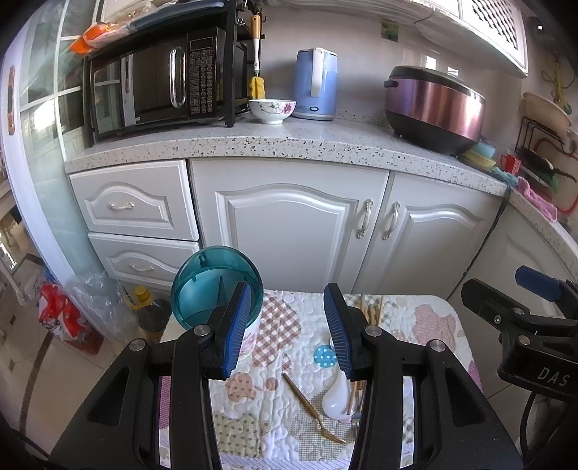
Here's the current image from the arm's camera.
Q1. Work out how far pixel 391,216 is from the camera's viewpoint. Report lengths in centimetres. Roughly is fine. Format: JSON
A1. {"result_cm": 49}

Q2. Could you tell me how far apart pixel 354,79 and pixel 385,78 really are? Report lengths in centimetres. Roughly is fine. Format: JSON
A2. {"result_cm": 13}

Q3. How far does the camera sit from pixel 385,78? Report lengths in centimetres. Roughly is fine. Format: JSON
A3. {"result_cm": 64}

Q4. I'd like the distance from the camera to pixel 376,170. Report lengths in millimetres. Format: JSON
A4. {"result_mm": 423}

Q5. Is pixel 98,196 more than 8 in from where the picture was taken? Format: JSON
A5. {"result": true}

